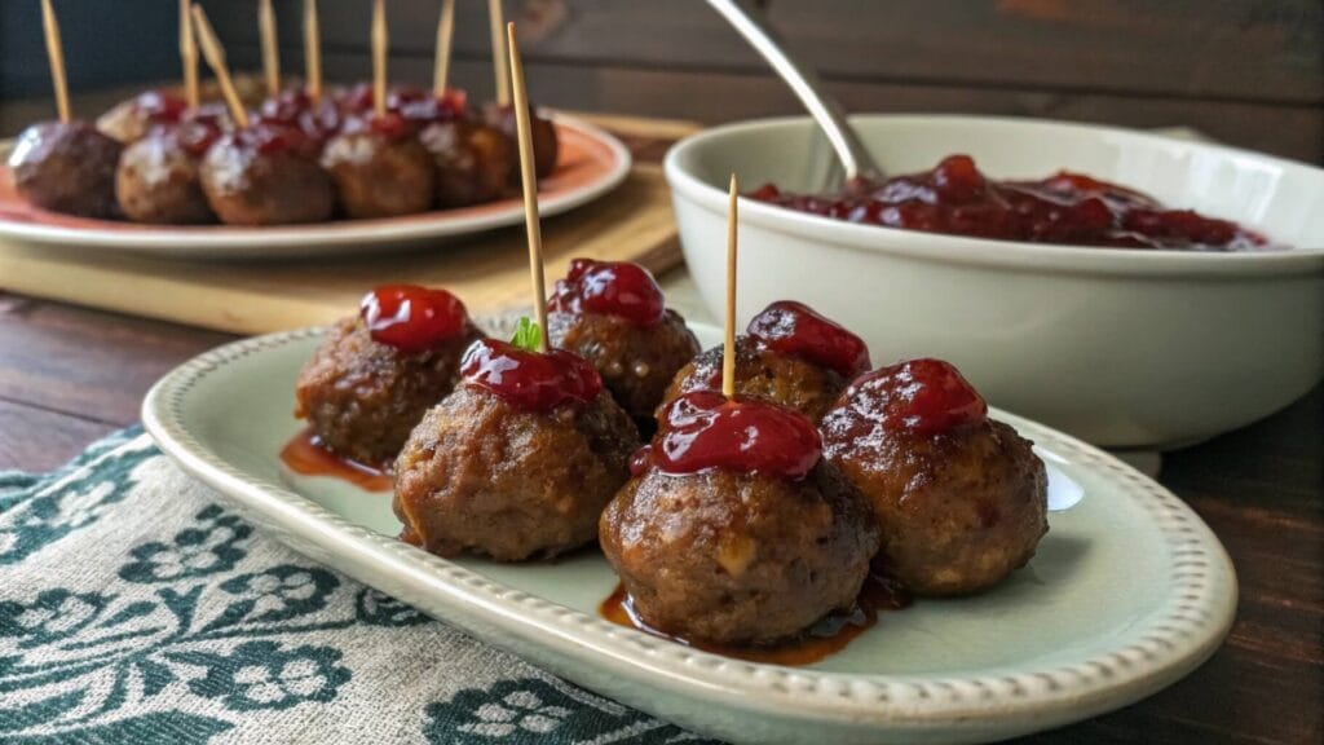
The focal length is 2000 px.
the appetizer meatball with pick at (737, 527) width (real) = 35 mm
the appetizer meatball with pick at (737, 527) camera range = 266 mm
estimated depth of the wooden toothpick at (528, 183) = 297 mm
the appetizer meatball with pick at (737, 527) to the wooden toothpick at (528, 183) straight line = 65 mm
